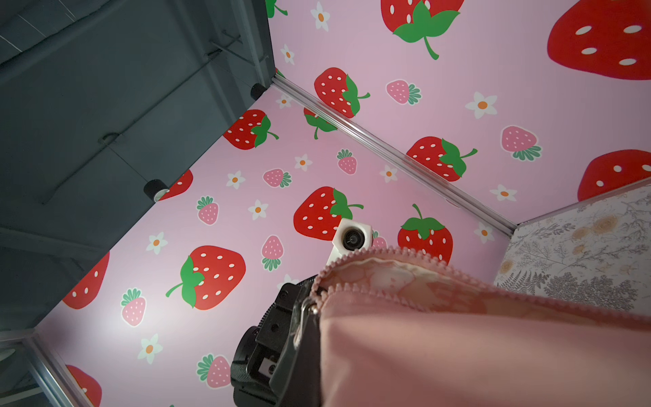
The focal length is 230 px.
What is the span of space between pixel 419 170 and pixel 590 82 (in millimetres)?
413

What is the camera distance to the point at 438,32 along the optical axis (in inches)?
18.07

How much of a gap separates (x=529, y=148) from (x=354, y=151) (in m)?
0.465

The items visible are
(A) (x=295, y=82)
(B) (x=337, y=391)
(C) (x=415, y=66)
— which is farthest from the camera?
(A) (x=295, y=82)

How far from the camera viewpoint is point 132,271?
0.660m

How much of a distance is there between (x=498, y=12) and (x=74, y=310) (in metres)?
1.161

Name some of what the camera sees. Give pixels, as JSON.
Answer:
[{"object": "jacket", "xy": [458, 352]}]

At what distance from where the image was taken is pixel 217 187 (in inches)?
29.87

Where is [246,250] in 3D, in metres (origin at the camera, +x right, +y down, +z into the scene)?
(-0.227, 0.144, 0.685)

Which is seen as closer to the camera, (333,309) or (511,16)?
(333,309)

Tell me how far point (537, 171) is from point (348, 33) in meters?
0.556

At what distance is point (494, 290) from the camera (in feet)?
0.341

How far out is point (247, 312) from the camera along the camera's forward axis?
62.5cm

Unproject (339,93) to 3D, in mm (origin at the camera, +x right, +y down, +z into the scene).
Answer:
(60, -332, 765)

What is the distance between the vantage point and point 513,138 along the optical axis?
51.5cm

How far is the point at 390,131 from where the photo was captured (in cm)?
74.0

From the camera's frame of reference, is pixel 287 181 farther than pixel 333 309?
Yes

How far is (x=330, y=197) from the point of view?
0.748 m
